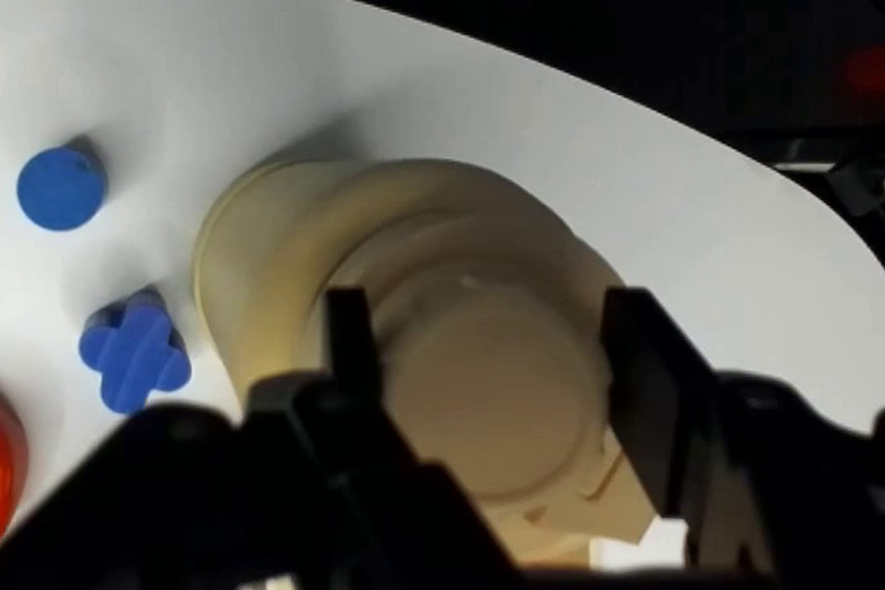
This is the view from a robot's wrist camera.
Question: Can you tell whether the blue cylinder is broader than 10 mm? Write 1 for yes and 0 for no.
Answer: 1

Question: How far is the blue cross-shaped block at (134, 354) to the blue cylinder at (63, 187) in mm? No need to be exact.
Answer: 71 mm

